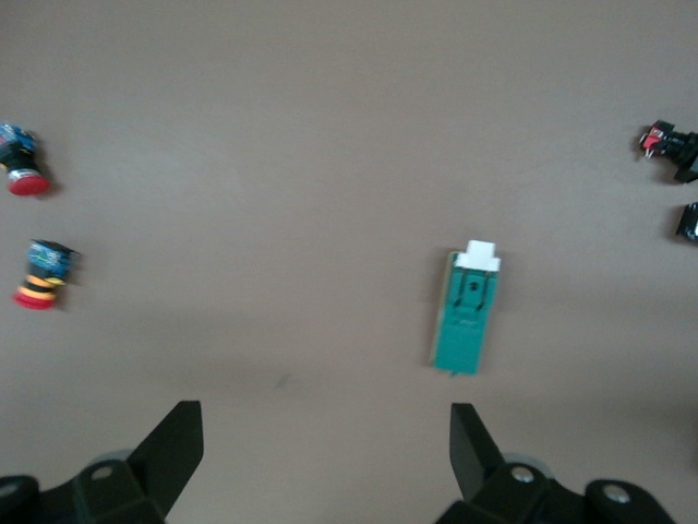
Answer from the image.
(1) I need to line up with the load switch. How far sideways?
Solution: 126 mm right.
(2) find the forward offset of the load switch from the fingertips along the approach axis
Solution: Close to 255 mm.
